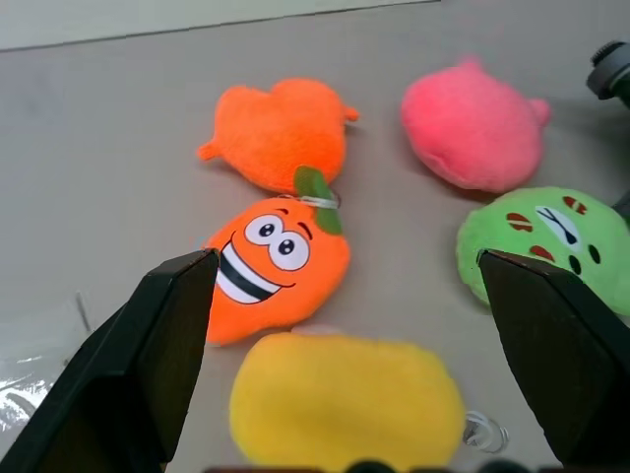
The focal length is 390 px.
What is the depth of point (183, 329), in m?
0.08
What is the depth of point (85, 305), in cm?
22.7
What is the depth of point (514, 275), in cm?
8.7
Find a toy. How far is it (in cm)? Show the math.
Position in the image: (473, 128)
Endpoints: (408, 88), (538, 166)
Size in the image = sqrt((538 - 408)**2 + (166 - 88)**2) = 152 px
True size ~ 9.9 cm
Distance = focal length * true size / size in the image = 390 * 9.9 / 152 = 25.4 cm
